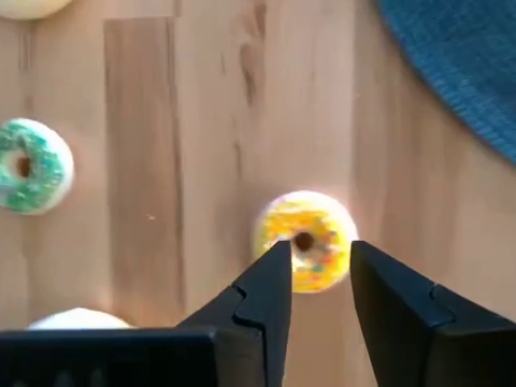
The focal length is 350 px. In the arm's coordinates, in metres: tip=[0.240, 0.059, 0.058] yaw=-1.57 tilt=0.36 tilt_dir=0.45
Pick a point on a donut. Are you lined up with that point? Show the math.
Donut: at (306, 232)
Where the gripper would land: (336, 228)
Gap right in the picture ≈ -0.015 m
Gap up in the picture ≈ -0.003 m
Picture right, in the arm's axes = (cos(yaw), sin(yaw)) = (cos(-1.57), sin(-1.57)) = (0.001, -1.000)
Picture up, in the arm's axes = (-sin(yaw), cos(yaw)) = (1.000, 0.001)
Move = gap right * picture right + gap up * picture up = -0.015 * (0.001, -1.000) + (-0.003) * (1.000, 0.001) = (-0.003, 0.015) m
Target = tip + move = (0.240, 0.059) + (-0.003, 0.015) = (0.237, 0.074) m
Length of the move = sqrt((-0.003)^2 + 0.015^2) = 0.015 m
Lined up (within 0.02 m)? 0.015 < 0.02, so yes
